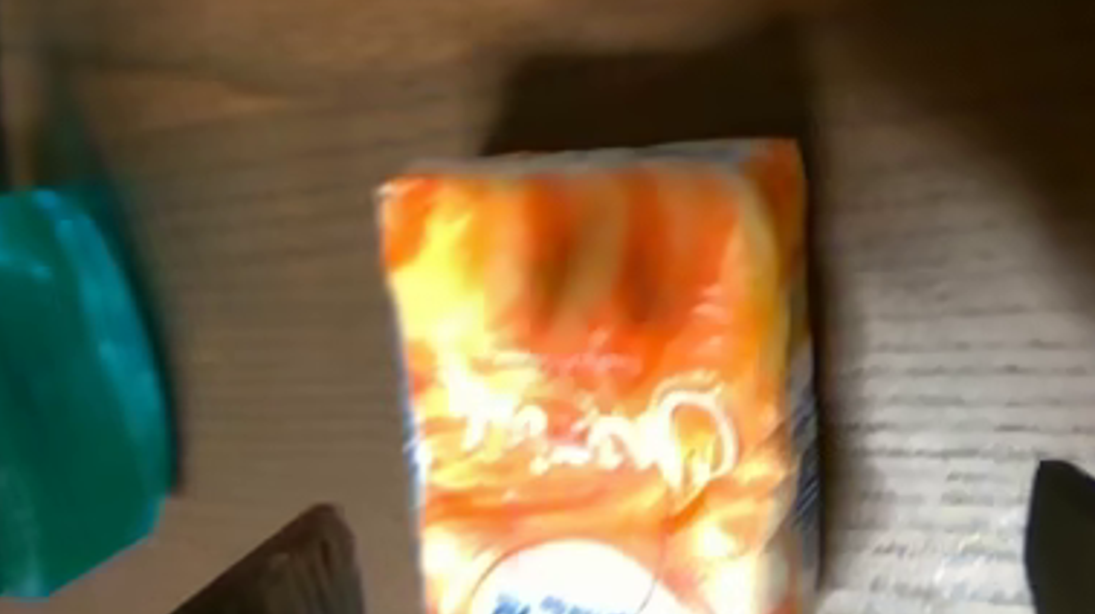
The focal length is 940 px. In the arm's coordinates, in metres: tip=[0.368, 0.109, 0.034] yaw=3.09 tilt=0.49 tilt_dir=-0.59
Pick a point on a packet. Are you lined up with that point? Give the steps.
Packet: pixel (606, 415)
Where the gripper would land: (721, 493)
Offset right in the picture ≈ -0.013 m
Offset up in the picture ≈ 0.008 m
Picture right, in the arm's axes = (cos(yaw), sin(yaw)) = (cos(3.09), sin(3.09)) = (-0.999, 0.052)
Picture up, in the arm's axes = (-sin(yaw), cos(yaw)) = (-0.052, -0.999)
Move = offset right · picture right + offset up · picture up = -0.013 · (-0.999, 0.052) + 0.008 · (-0.052, -0.999) = (0.013, -0.009) m
Target = tip + move = (0.368, 0.109) + (0.013, -0.009) = (0.381, 0.100) m
Distance to move = √(0.013² + (-0.009)²) = 0.016 m
Lined up (within 0.02 m)? 0.016 < 0.02, so yes
